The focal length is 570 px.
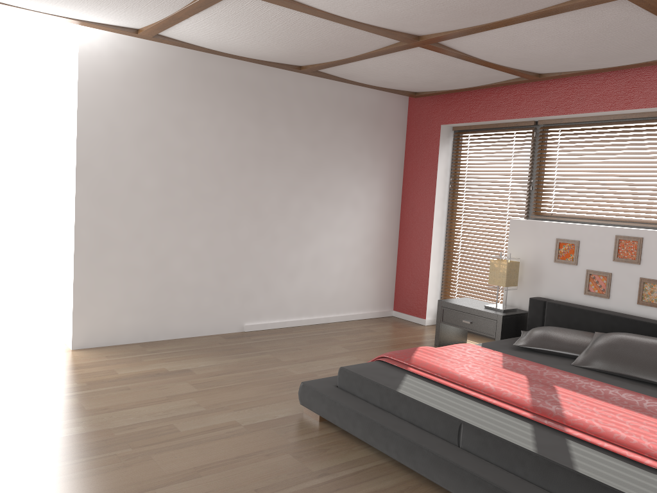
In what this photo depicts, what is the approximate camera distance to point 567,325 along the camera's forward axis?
175 inches

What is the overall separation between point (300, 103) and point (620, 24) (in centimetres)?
292

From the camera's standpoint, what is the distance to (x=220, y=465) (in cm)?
271

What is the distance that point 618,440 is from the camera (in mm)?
2412

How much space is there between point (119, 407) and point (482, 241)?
12.3 feet

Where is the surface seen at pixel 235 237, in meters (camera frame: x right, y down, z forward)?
(-0.84, -0.08, 5.13)

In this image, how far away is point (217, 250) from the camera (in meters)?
5.04

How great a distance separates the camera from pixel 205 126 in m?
4.85

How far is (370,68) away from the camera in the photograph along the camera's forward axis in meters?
4.59

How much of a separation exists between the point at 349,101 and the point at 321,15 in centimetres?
240

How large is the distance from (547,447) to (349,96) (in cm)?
415

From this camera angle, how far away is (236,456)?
110 inches

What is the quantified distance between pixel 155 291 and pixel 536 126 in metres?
3.69

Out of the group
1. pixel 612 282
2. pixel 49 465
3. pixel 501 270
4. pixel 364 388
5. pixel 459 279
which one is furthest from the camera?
pixel 459 279

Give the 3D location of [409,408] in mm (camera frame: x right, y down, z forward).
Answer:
(412, 822, 2886)

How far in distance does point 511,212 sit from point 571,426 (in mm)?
3121

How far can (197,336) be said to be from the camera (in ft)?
16.4

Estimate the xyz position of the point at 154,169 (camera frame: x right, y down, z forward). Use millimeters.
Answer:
(-1415, -623, 4623)

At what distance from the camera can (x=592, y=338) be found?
3.88 metres

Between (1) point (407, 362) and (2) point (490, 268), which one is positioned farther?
(2) point (490, 268)

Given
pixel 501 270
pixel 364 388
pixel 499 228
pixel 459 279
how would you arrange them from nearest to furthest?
pixel 364 388 → pixel 501 270 → pixel 499 228 → pixel 459 279

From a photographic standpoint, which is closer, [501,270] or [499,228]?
[501,270]

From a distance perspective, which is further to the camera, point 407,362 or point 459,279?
point 459,279
